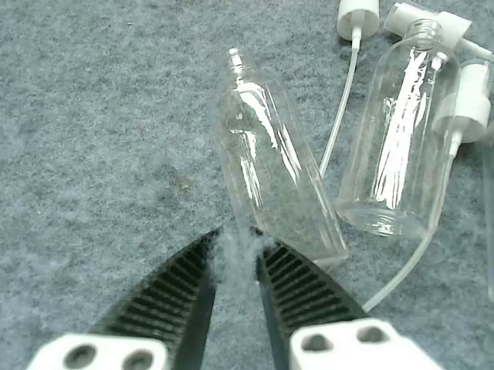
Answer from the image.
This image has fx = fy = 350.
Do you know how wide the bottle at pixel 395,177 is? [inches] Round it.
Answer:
2 inches
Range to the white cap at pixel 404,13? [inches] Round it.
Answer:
8 inches
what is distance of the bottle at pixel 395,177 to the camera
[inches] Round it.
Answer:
6 inches
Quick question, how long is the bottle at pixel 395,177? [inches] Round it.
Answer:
5 inches
